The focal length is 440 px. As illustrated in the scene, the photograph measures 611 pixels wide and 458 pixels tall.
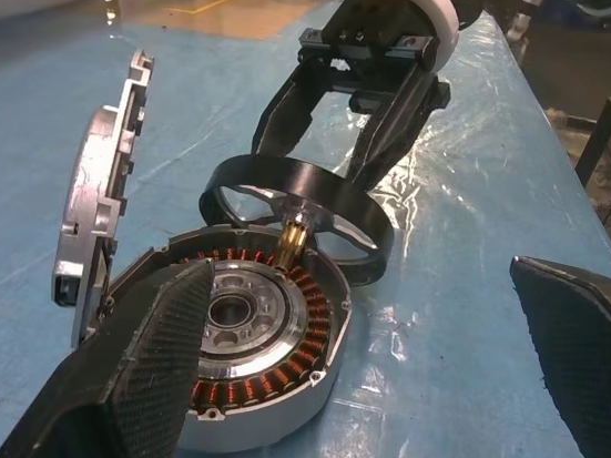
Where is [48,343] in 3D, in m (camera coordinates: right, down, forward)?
(-0.110, 0.049, 0.186)

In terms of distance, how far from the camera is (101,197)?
0.113 metres

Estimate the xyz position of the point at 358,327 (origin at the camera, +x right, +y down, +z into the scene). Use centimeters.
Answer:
(2.4, 4.5, 19.6)

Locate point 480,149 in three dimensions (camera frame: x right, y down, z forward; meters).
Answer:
(0.142, -0.064, 0.348)

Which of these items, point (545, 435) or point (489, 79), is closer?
point (545, 435)

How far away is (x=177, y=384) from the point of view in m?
0.082

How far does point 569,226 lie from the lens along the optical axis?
0.867 feet

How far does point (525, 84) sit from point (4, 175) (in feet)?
1.717

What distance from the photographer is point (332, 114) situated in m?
0.396

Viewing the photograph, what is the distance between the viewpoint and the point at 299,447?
0.152 meters

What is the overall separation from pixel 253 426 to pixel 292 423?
1.5cm

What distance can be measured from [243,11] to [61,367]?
2.571ft

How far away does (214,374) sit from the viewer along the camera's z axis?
0.469ft

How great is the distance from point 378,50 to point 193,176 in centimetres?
15.3

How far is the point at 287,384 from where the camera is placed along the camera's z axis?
142mm

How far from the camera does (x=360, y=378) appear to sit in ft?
0.573

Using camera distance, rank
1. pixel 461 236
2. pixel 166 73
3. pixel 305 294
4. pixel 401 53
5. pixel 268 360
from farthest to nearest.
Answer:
1. pixel 166 73
2. pixel 461 236
3. pixel 401 53
4. pixel 305 294
5. pixel 268 360

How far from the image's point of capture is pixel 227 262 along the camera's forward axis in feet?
0.591

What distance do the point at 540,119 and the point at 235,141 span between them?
29.3 cm

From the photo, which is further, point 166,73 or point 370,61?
point 166,73

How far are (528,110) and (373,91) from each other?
0.283 m

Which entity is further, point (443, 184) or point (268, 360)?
point (443, 184)

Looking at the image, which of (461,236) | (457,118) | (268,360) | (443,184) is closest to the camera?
(268,360)
